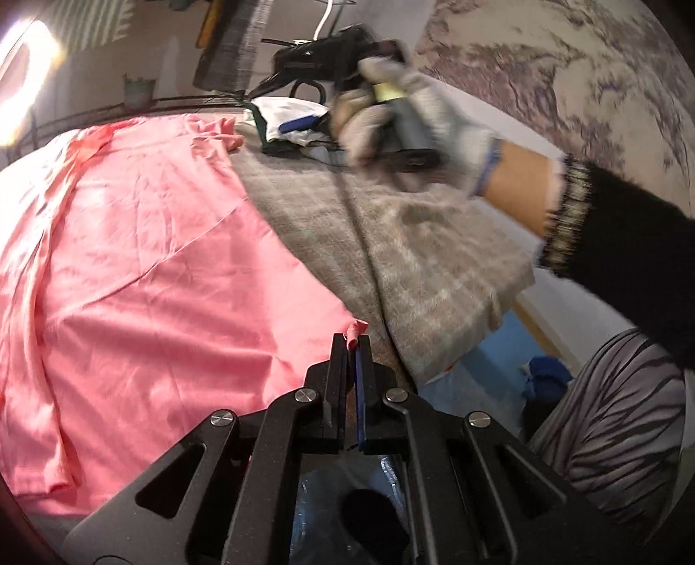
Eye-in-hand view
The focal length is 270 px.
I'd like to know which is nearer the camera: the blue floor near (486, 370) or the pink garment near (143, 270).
the pink garment
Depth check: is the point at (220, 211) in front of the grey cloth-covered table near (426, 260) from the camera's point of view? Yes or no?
Yes.
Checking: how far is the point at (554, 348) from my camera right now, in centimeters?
About 88.8cm.
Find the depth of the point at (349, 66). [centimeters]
Maybe 20.1cm.
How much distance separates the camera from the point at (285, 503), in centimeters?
Maybe 4.3cm.
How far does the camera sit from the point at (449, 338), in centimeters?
Somewhere near 22.6cm.
